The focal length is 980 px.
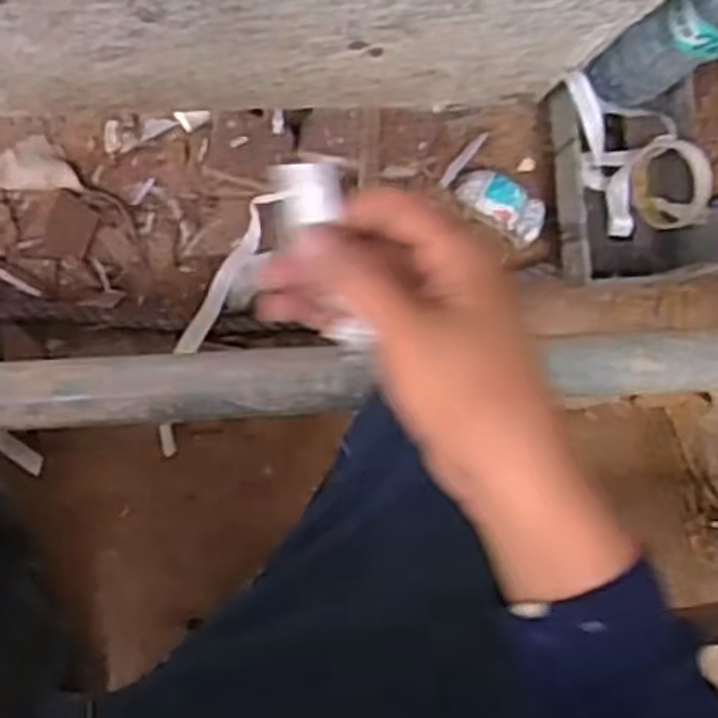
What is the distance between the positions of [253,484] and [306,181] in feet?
2.192

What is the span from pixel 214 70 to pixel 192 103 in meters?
0.082

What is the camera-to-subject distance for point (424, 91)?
94.6 cm

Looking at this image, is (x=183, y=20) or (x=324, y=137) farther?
(x=324, y=137)

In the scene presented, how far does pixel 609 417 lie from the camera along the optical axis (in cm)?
111.9

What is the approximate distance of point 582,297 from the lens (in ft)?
3.655

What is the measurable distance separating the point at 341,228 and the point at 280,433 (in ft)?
2.171

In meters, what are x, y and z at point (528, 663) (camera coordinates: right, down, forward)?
(0.065, 0.119, 0.388)

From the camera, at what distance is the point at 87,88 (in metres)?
0.839

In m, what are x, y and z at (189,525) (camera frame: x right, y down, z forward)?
(-0.175, 0.171, 0.995)

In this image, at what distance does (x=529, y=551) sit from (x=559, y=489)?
1.11 inches

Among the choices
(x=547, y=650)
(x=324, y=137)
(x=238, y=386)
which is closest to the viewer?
(x=547, y=650)

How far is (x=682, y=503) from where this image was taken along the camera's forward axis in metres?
1.122

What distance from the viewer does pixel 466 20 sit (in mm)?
772

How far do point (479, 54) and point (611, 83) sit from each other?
21.6cm

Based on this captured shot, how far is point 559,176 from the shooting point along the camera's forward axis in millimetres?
1027

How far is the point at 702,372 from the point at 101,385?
0.436 m

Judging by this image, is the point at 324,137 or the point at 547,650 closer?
the point at 547,650

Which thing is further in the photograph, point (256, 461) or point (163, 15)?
point (256, 461)

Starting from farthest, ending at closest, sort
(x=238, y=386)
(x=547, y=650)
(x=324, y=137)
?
(x=324, y=137) > (x=238, y=386) > (x=547, y=650)

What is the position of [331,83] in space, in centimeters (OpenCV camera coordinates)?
(-2.7, -24.6, 88.7)

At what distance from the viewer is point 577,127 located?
3.248ft

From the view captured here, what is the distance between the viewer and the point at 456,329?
0.369 m
